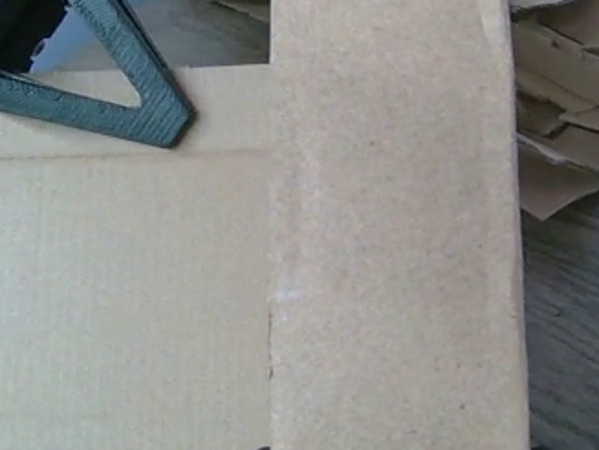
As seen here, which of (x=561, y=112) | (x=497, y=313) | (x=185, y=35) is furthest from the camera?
(x=185, y=35)

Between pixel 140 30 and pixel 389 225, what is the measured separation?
0.561 ft

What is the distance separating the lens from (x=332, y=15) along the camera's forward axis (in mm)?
87

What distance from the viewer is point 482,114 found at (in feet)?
0.271

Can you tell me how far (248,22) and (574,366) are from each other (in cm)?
40.5

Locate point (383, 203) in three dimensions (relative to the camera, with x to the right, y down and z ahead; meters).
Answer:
(0.010, -0.002, 0.083)

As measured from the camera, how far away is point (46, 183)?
0.238m

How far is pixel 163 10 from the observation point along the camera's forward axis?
2.179ft

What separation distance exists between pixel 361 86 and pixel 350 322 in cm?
2.8

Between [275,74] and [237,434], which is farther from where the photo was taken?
[237,434]

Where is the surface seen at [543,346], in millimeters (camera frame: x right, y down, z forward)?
(112, 56, 317)

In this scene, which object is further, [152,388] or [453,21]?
[152,388]

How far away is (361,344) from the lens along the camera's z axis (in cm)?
8.0

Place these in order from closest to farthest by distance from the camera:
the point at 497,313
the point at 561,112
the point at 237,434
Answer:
the point at 497,313 → the point at 237,434 → the point at 561,112

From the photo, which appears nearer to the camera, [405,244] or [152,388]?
[405,244]

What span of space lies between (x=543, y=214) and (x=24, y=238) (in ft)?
0.733

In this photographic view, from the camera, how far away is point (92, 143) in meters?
0.240

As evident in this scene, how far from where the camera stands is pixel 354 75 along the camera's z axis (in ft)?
0.281

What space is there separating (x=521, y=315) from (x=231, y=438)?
151 mm

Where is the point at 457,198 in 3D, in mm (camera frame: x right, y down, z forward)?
(18, -3, 81)

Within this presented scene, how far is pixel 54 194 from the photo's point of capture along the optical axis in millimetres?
237

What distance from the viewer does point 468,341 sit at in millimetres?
79

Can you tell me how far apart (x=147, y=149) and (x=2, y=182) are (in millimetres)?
47
